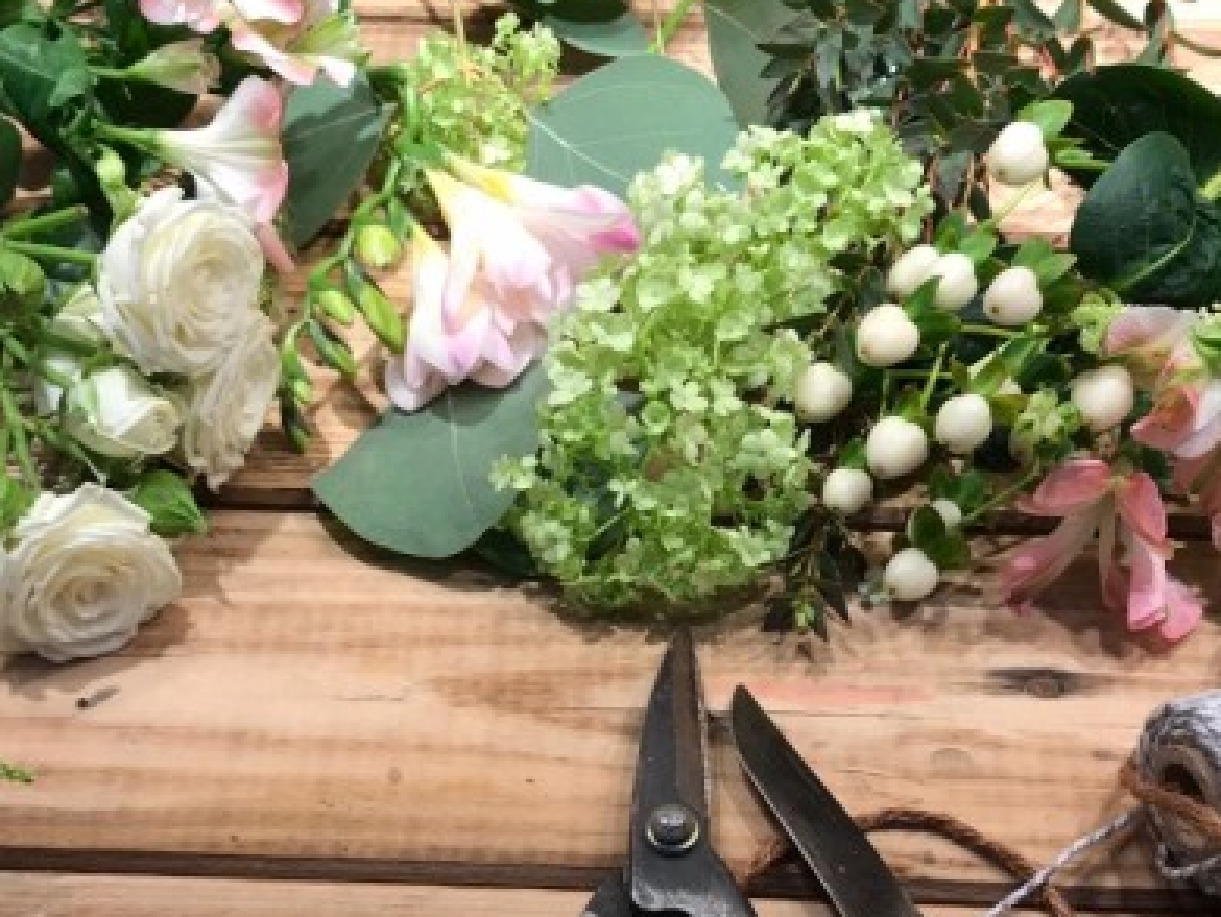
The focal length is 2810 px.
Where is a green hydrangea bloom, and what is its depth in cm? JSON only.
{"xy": [705, 367], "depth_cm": 58.9}
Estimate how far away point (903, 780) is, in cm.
58.5
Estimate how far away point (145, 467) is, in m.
0.630
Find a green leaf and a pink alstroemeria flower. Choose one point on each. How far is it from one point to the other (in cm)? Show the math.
Green leaf: pixel (433, 471), depth ~ 62.4 cm
Pink alstroemeria flower: pixel (499, 276), depth ~ 62.5 cm
Gap across the image ~ 4.6 cm
Depth gap = 62.5 - 62.4 = 0.1 cm
Total distance = sqrt(gap across the image**2 + depth gap**2) = sqrt(4.6**2 + 0.1**2) = 4.6 cm
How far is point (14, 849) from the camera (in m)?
0.577
